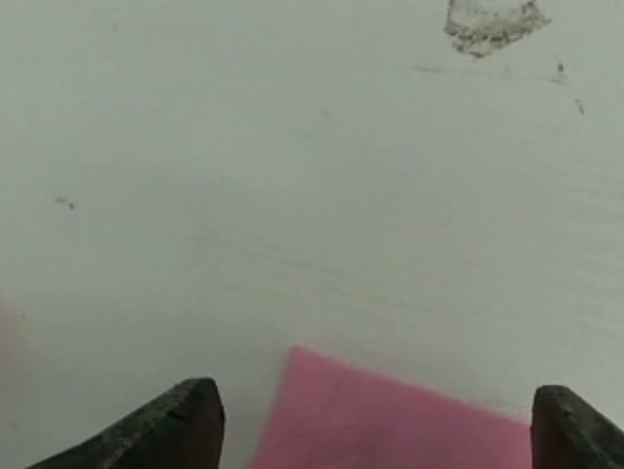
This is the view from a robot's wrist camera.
**Question:** Less than 50 centimetres from the camera: is that where the point at 80,327 is?
**Answer:** yes

**Question:** How far from the camera would you say the point at 179,365 is? In centimeters, please. Tell me briefly.
**Answer:** Estimated at 20.3 centimetres.

**Question:** Work out how far the point at 145,262 is from the camera's viewpoint. In centimeters, please. Tell me briefly.
**Answer:** About 21.3 centimetres from the camera.

**Question:** Compute the norm of the vector from the point at 239,141 to the point at 80,327. In centimeters, please. Tell me briefly.
**Answer:** Roughly 6.2 centimetres in a straight line.

